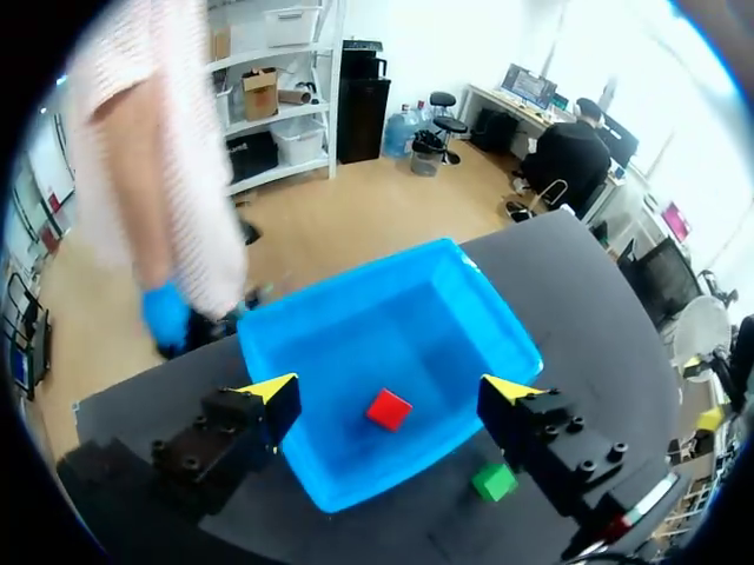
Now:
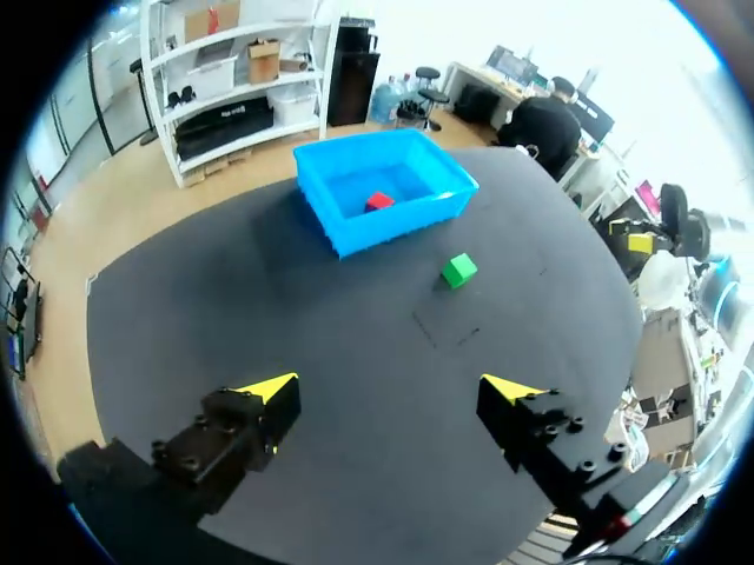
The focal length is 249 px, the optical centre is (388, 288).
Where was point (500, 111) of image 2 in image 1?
[520, 137]
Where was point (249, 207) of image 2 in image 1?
[207, 381]
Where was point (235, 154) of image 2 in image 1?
[239, 196]
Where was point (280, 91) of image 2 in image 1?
[284, 125]
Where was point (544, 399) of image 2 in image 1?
on the gripper
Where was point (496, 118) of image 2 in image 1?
[516, 145]
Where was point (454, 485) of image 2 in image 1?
out of view
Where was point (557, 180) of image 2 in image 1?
[584, 213]
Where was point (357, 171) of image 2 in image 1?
[355, 317]
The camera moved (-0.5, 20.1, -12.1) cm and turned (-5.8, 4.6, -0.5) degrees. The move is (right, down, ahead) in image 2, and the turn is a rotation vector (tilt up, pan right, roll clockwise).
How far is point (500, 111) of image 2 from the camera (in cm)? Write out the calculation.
Same point in image 1: (520, 137)
Lens distortion: too large to triangulate
Depth by eye ≈ 212.7 cm
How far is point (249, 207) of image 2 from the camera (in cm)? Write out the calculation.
Same point in image 1: (207, 381)
Lens distortion: too large to triangulate
Depth by eye ≈ 31.9 cm
